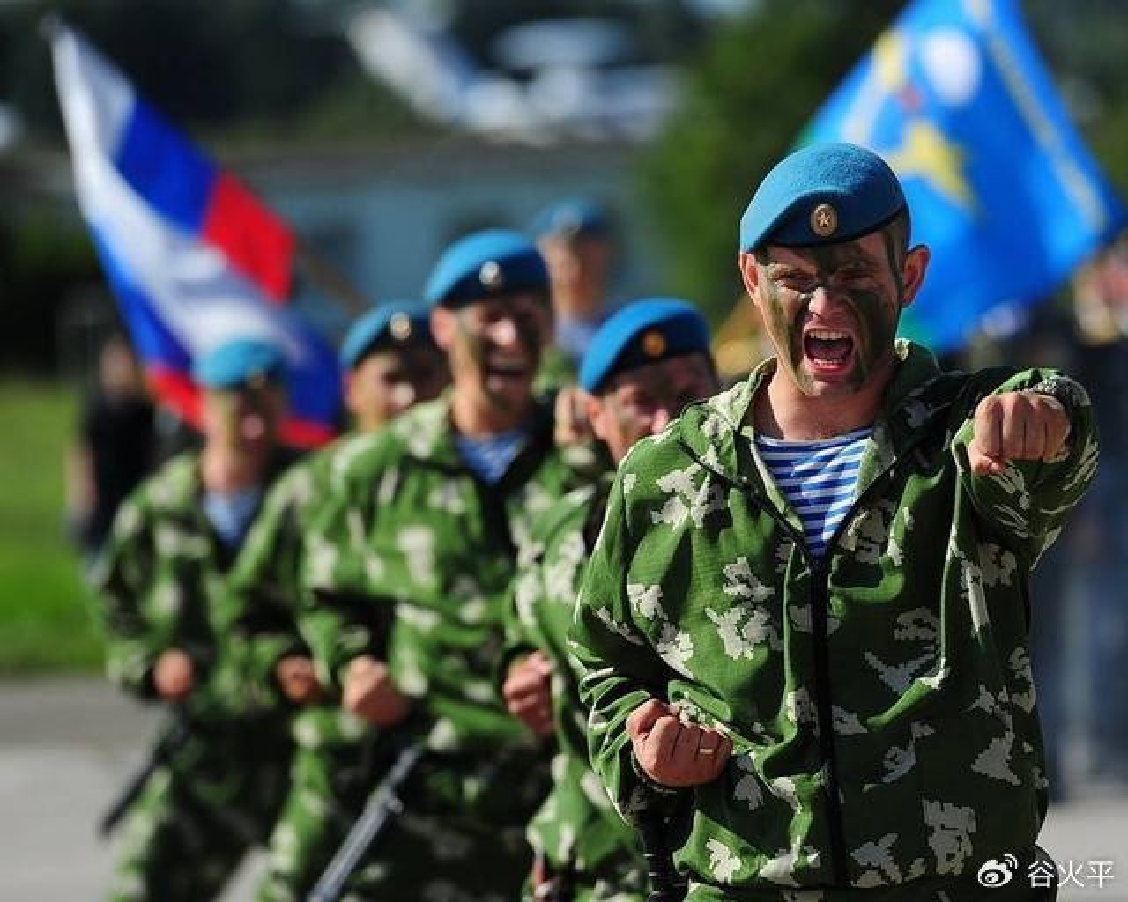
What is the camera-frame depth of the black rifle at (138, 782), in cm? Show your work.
Edges: (185, 711), (103, 838)
Real size parallel to the image plane ≈ 42.8 cm
Size in pixels = √((185 − 103)² + (838 − 711)²) = 151 px
Focal length ≈ 6270 px
Depth = focal length × real size / size in pixels = 6270 × 42.8 / 151 = 1777.2 cm
